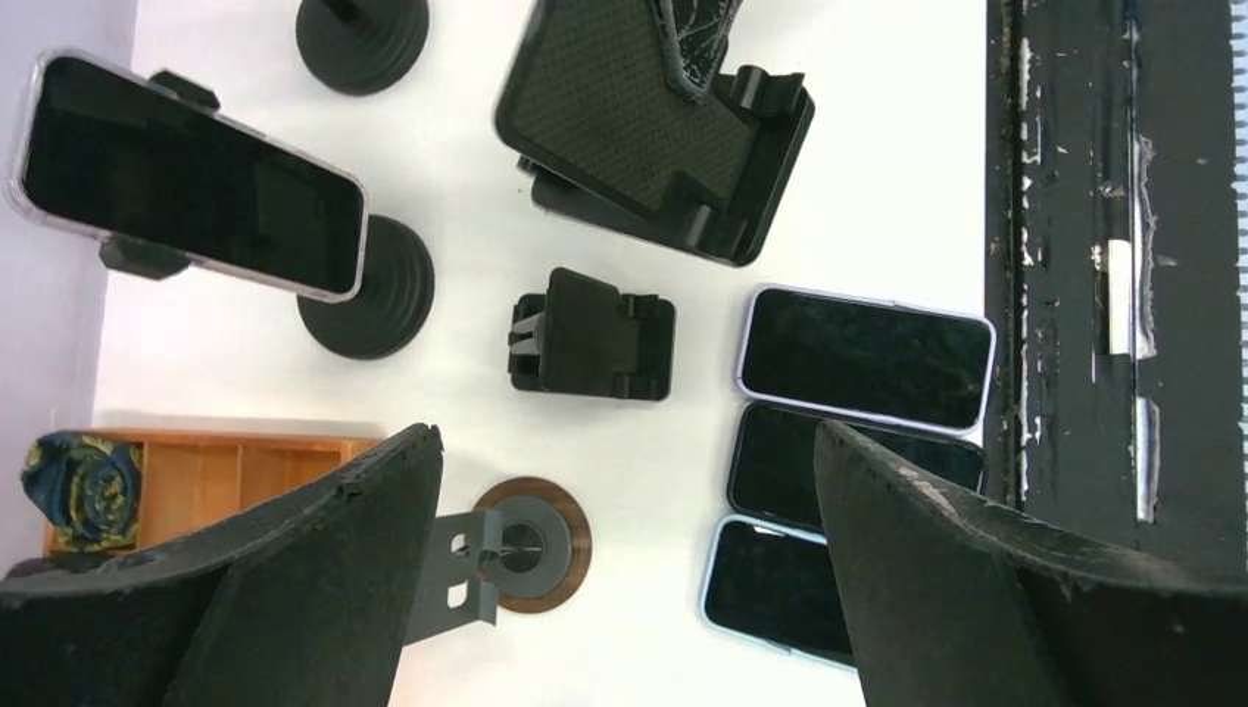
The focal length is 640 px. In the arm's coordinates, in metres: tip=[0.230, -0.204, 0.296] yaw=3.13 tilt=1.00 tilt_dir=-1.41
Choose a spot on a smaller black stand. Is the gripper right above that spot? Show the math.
Smaller black stand: pixel (593, 342)
Going straight down, the gripper lands at: (739, 423)
Offset right in the image ≈ -0.080 m
Offset up in the image ≈ 0.049 m
Image right, in the arm's axes = (cos(yaw), sin(yaw)) = (cos(3.13), sin(3.13)) = (-1.000, 0.012)
Image up, in the arm's axes = (-sin(yaw), cos(yaw)) = (-0.012, -1.000)
Move = offset right · image right + offset up · image up = -0.080 · (-1.000, 0.012) + 0.049 · (-0.012, -1.000) = (0.079, -0.050) m
Goal = tip + move = (0.230, -0.204) + (0.079, -0.050) = (0.309, -0.254) m
Distance to move = √(0.079² + (-0.050)²) = 0.093 m
Lined up (within 0.02 m)? 0.093 ≥ 0.02, so no
